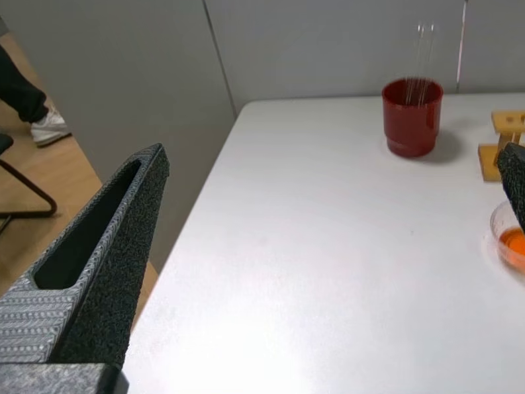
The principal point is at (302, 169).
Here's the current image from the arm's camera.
Prompt: quick one: x, y, z of the red cup from the camera in inches? axes x right, y down, z forward.
Response: (6.1, -1.3, 23.2)

